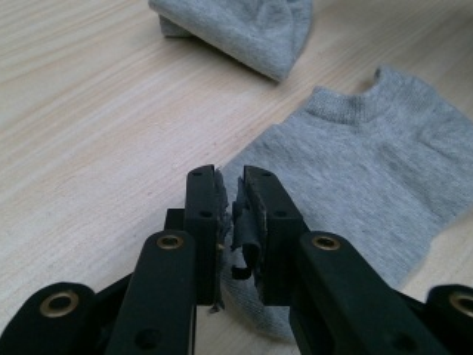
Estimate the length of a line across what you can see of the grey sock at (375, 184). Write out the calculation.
Real size ≈ 7.9 cm
Edges: (298, 110), (431, 238)
Size in the image = √((431 - 298)² + (238 - 110)²) = 185 px
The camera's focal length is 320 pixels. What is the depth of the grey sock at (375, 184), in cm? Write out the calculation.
Depth = focal length × real size / size in the image = 320 × 7.9 / 185 = 13.7 cm
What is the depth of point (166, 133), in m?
0.152
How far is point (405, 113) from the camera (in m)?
0.157
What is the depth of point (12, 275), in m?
0.117
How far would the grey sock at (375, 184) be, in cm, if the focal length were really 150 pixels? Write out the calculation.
Depth = focal length × real size / size in the image = 150 × 7.9 / 185 = 6.4 cm
